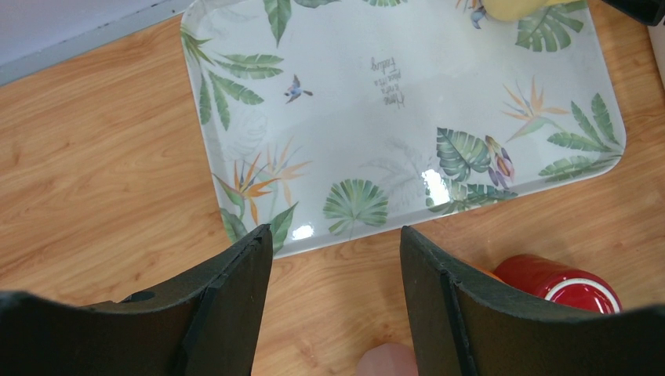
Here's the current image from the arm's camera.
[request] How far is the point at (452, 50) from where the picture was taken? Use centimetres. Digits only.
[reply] 38.2
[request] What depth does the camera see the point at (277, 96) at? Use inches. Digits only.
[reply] 15.1
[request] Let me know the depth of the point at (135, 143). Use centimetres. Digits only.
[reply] 38.7
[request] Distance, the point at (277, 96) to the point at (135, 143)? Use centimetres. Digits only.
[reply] 17.4
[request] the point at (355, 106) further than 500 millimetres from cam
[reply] No.
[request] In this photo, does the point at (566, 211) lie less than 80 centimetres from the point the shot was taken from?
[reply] Yes.
